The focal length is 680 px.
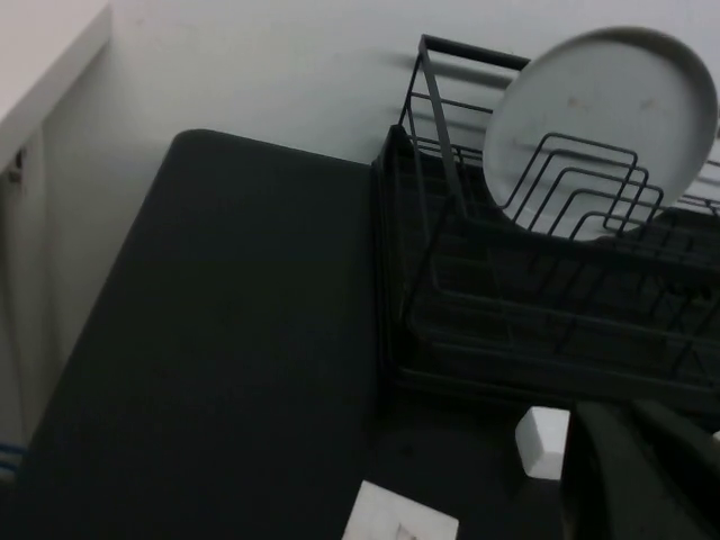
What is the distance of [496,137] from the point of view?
1.979 feet

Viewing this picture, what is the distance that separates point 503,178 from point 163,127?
35.3 cm

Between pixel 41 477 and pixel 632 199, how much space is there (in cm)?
53.1

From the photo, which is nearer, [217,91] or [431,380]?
[431,380]

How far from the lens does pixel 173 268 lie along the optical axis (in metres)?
0.51

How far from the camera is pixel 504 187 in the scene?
24.79 inches

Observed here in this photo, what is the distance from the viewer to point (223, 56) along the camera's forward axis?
66.6 centimetres

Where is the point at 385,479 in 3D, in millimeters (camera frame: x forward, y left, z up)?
(403, -17, -119)

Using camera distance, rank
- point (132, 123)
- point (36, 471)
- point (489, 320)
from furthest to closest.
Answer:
point (132, 123) > point (489, 320) > point (36, 471)

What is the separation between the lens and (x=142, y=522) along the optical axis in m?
0.35

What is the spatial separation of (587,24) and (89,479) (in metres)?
0.57

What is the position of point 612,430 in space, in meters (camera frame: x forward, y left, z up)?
(0.098, -0.037, -0.022)

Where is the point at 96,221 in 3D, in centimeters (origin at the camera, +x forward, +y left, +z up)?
(78.3, 29.7, 6.6)

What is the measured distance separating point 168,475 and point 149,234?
224 mm

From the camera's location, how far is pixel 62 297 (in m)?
0.86

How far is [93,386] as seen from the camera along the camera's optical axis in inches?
16.04

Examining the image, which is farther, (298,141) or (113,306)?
(298,141)

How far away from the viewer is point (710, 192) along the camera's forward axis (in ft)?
2.57

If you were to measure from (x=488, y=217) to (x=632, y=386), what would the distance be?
215 mm

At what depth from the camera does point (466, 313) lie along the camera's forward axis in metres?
0.54

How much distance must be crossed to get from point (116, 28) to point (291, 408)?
0.43 m

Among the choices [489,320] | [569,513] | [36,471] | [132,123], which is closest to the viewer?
[569,513]

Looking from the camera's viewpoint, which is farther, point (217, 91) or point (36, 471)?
point (217, 91)
